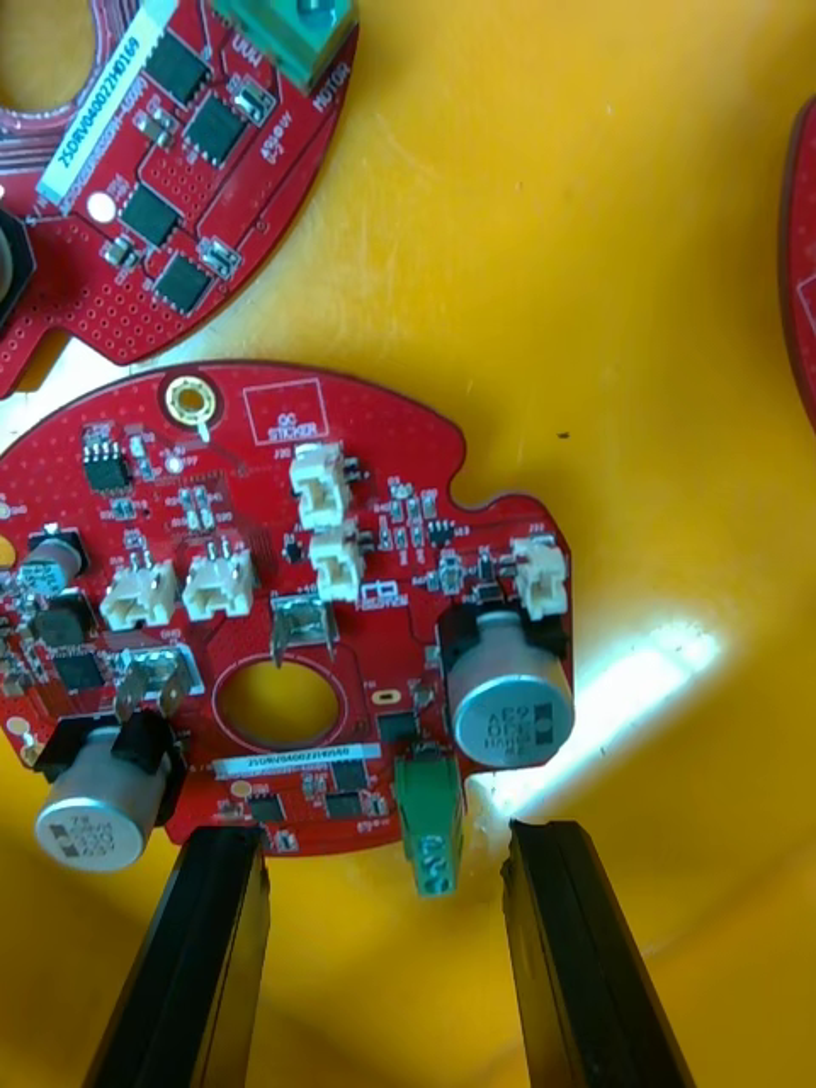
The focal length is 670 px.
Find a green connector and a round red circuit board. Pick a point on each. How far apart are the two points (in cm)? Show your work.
Green connector: at (427, 825), depth ≈ 10.2 cm
Round red circuit board: at (342, 560), depth ≈ 8.5 cm
Offset in the image plane ≈ 4.3 cm
Depth offset = 10.2 - 8.5 = 1.7 cm
Total distance = √(offset in the image plane² + depth offset²) = √(4.3² + 1.7²) = 4.6 cm
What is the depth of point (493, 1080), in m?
0.143
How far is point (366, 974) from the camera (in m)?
0.137
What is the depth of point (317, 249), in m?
0.090
